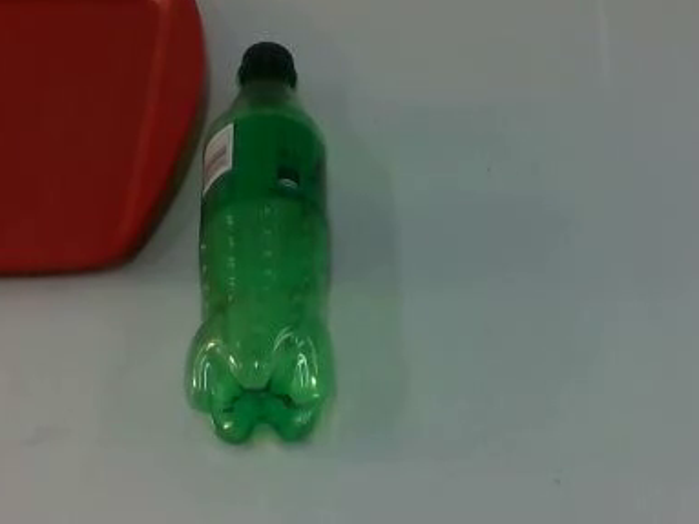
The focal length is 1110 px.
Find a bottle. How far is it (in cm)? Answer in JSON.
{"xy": [260, 355], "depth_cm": 45.0}
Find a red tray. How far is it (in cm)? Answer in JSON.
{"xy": [8, 115], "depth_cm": 62.4}
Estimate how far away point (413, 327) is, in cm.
52.0
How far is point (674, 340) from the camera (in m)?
0.510
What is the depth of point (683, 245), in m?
0.548
